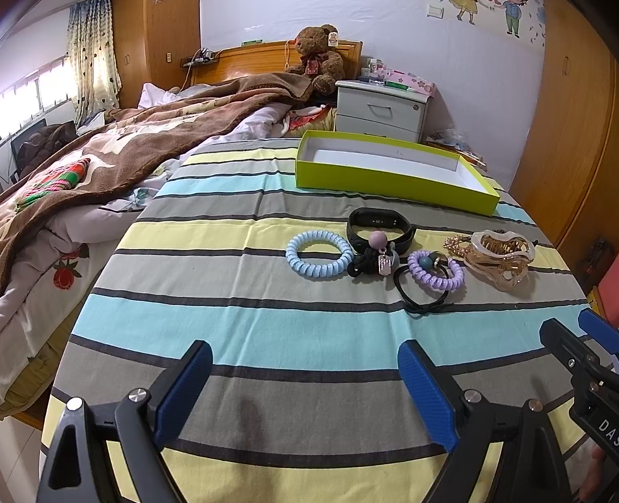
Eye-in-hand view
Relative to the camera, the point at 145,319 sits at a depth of 15.2 cm.
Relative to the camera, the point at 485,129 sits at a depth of 104.7 cm.
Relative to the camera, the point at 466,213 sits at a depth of 27.9 cm.
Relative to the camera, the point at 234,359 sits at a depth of 13.7 cm.
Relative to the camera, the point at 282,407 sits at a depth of 11.7 cm.
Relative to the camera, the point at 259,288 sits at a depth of 18.0 cm.
